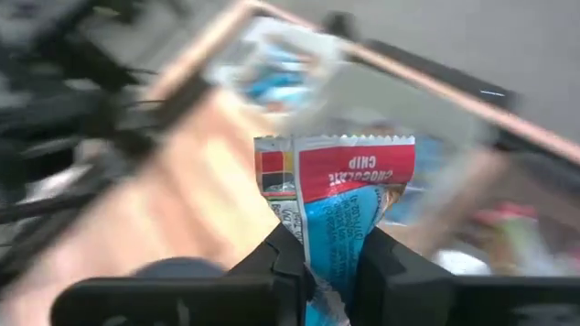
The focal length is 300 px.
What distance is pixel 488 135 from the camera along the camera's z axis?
0.34 metres

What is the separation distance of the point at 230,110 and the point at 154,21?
2.71 meters

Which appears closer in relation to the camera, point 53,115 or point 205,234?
point 53,115

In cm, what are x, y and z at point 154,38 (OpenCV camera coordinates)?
(-116.4, -106.2, 253.8)

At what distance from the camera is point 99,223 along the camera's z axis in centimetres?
54.9

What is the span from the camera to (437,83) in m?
0.40

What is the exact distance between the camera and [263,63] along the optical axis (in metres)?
0.50

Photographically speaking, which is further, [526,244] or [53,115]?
[526,244]

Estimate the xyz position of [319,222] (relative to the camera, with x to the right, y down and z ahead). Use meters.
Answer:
(0.007, 0.014, 0.069)

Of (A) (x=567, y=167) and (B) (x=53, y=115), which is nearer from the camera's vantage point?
(B) (x=53, y=115)

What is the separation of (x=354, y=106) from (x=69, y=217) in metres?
0.57

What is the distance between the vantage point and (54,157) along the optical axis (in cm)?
20.1

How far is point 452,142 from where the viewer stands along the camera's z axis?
0.34 meters

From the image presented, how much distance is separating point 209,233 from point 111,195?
10.50 inches

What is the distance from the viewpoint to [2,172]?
17.1 centimetres

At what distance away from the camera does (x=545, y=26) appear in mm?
1301

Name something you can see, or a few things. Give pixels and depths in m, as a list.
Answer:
- blue-and-red foil granola bar [349, 209]: 0.069 m

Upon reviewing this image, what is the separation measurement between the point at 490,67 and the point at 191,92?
1338mm
